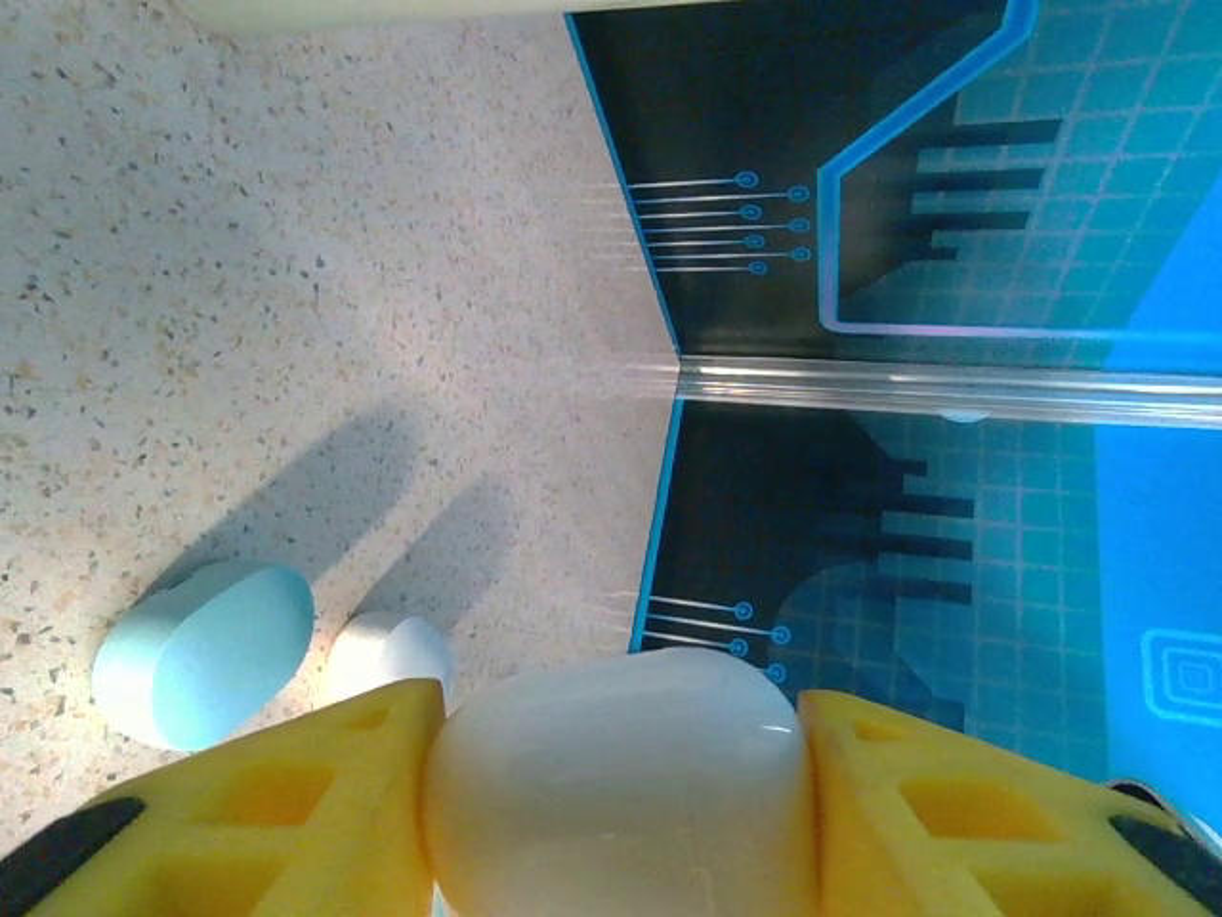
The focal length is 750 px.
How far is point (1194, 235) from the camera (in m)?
0.546
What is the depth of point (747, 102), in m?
0.515
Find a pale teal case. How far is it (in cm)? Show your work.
Location: (205, 652)
Opposite edges: (162, 591), (255, 715)
Size in pixels = sqrt((255 - 162)**2 + (715 - 591)**2) = 155 px
Physical size ~ 4.3 cm
Depth = focal length * physical size / size in pixels = 750 * 4.3 / 155 = 20.8 cm
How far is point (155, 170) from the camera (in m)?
0.194
